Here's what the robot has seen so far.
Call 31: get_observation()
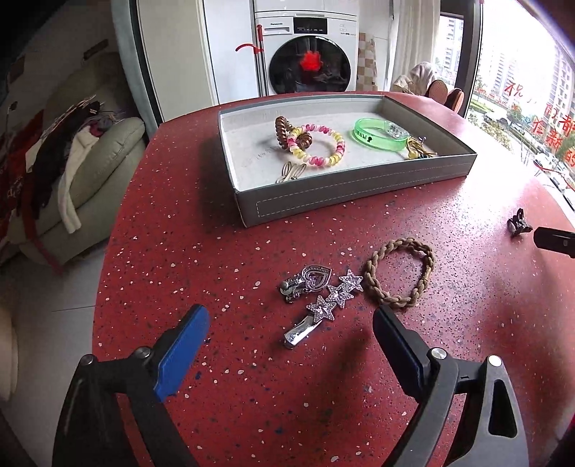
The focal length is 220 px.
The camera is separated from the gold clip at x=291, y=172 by 20.3 cm.
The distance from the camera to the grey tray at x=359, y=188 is 17.3 cm.
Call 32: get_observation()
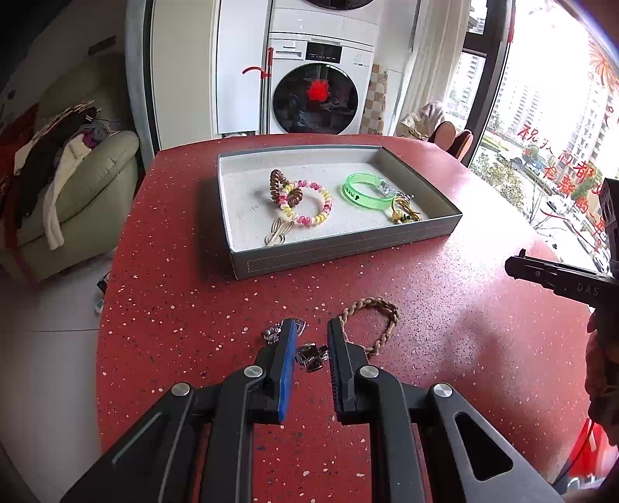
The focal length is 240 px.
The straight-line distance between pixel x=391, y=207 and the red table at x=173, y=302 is 27.2 cm.
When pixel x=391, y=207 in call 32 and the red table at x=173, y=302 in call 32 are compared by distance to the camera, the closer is the red table at x=173, y=302 in call 32.
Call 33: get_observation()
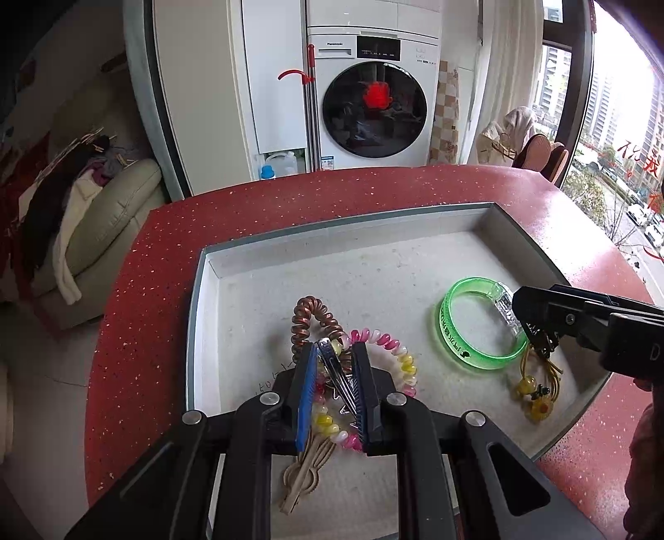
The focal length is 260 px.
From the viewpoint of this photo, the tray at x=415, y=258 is 21.9 cm away.
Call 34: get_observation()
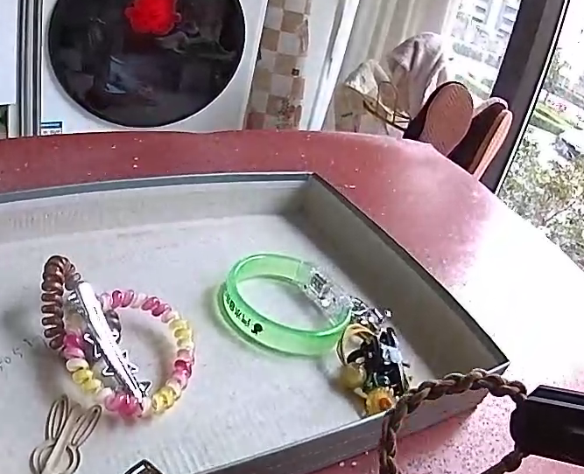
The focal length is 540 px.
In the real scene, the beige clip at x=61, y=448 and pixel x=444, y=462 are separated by 19.1 cm, point to point.
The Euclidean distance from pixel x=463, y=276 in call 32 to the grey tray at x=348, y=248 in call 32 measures 15.0 cm.
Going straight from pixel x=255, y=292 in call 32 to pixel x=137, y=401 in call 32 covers 14.2 cm.
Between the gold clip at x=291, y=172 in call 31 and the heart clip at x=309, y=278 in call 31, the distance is 11.3 cm.
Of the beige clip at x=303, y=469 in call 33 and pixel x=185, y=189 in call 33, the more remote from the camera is pixel x=185, y=189 in call 33.
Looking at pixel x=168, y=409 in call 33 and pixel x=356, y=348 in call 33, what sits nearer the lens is pixel x=356, y=348 in call 33.
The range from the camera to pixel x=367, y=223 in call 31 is 16.8 cm.
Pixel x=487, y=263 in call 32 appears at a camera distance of 26.7 cm.
